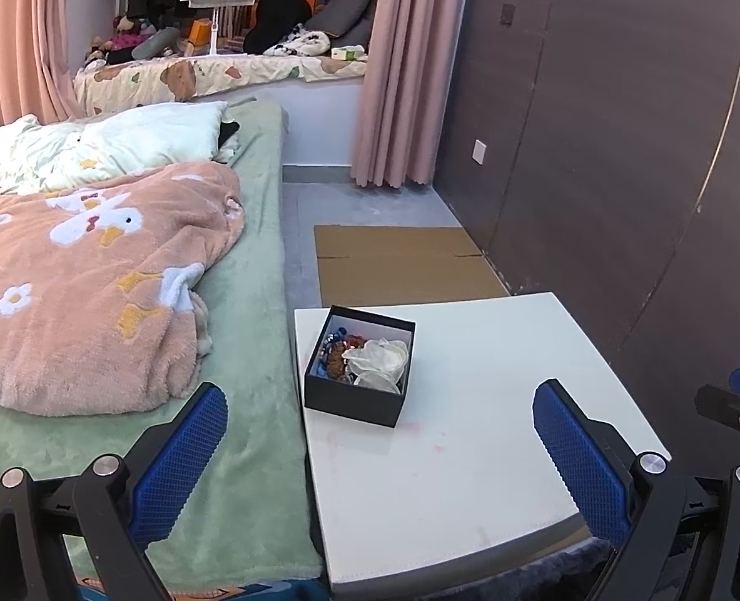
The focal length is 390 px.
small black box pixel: (354, 401)
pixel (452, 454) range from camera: 15 in.
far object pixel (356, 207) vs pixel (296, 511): Pixel (356, 207).
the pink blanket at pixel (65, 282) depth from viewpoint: 16 in.
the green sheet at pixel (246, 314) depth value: 21 in.
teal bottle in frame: No.
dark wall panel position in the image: (659, 157)
